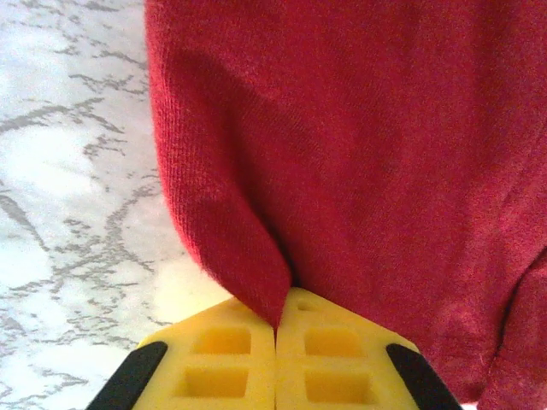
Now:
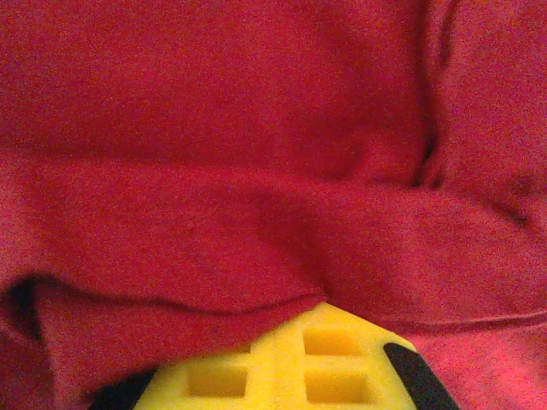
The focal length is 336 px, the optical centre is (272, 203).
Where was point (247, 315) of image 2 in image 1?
on the gripper
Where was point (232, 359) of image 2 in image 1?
on the gripper
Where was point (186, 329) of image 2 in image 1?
on the gripper
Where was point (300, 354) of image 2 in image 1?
on the gripper
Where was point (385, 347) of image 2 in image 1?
on the gripper
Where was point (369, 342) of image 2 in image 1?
on the gripper
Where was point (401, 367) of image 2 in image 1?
on the gripper
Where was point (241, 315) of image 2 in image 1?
on the gripper
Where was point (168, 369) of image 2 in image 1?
on the gripper
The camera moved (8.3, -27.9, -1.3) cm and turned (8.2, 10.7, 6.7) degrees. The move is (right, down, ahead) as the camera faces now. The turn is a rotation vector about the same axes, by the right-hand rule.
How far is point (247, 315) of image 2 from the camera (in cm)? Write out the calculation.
In image 1: it moves with the camera, so can't triangulate
Depth by eye ≈ 6.9 cm
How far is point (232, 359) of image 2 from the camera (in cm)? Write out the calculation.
In image 1: it moves with the camera, so can't triangulate
Depth by eye ≈ 6.0 cm
